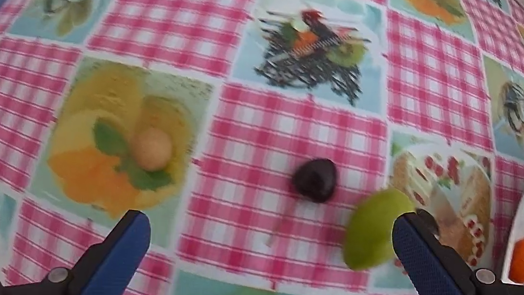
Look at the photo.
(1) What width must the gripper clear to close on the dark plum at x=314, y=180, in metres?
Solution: approximately 0.027 m
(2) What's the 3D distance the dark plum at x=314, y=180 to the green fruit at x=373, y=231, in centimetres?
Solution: approximately 4.5 cm
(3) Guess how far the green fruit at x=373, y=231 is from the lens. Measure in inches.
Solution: approximately 5.7 in
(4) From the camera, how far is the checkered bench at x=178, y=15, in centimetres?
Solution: approximately 21.7 cm
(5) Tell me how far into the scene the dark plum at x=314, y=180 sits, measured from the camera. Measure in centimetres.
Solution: approximately 16.4 cm
